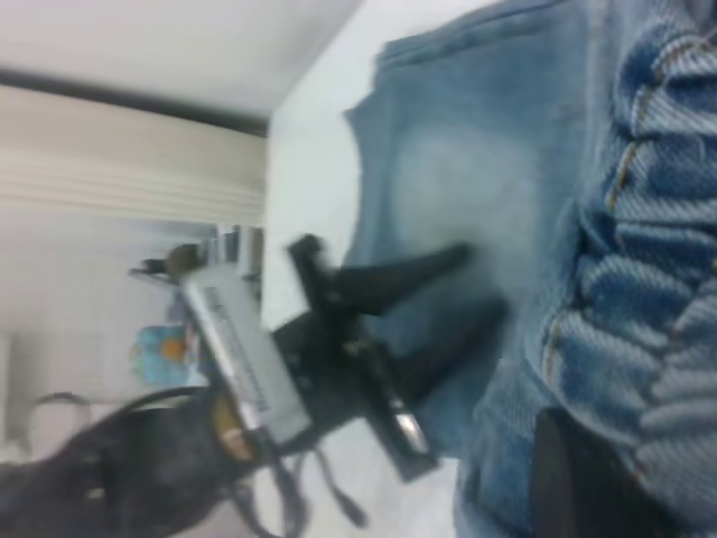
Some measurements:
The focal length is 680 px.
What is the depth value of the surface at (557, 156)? 0.33 metres.
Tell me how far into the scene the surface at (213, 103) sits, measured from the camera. 1.01 metres.
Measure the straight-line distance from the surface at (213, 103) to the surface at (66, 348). 2.38 metres.
